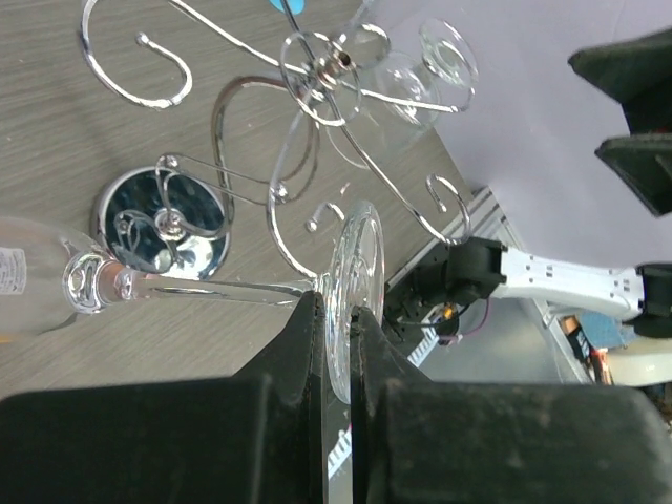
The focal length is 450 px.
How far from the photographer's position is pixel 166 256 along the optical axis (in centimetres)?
49.3

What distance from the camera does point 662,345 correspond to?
94.6cm

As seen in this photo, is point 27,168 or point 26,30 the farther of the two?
point 26,30

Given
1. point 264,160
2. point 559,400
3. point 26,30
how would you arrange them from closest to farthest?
point 559,400 < point 26,30 < point 264,160

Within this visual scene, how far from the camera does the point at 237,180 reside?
1.926 ft

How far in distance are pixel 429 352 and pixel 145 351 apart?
0.420 m

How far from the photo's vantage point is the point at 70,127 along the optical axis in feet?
1.591

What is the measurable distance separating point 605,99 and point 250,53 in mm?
546

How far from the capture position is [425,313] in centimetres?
70.5

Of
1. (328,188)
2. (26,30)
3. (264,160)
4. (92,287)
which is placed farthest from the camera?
(328,188)

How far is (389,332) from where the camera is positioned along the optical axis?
66.4cm

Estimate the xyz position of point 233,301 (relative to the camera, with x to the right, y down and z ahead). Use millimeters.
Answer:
(-120, 59, 541)

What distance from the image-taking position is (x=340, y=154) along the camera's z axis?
0.692 m

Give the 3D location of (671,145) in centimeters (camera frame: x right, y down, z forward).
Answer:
(21.1, -6.7, 27.4)

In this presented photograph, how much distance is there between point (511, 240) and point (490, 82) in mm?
318

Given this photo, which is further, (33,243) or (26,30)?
(26,30)

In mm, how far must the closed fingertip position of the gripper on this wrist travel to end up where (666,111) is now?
337

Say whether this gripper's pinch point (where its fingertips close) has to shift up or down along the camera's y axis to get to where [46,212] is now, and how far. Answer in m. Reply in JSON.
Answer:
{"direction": "up", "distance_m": 0.057}

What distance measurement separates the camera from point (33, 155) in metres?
0.458

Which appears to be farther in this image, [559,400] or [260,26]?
[260,26]

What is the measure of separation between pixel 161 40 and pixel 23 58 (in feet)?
0.512

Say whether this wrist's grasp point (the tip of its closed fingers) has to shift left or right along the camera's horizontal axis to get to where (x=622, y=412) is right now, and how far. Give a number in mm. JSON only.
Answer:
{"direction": "right", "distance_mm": 18}

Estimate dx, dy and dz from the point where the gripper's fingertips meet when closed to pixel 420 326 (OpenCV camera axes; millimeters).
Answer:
(129, 96, 549)

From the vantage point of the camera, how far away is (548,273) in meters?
0.605

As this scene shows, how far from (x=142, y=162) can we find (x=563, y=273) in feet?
1.807

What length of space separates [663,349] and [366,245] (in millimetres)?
1068

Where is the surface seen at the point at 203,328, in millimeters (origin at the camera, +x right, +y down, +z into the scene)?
(-148, 85, 513)
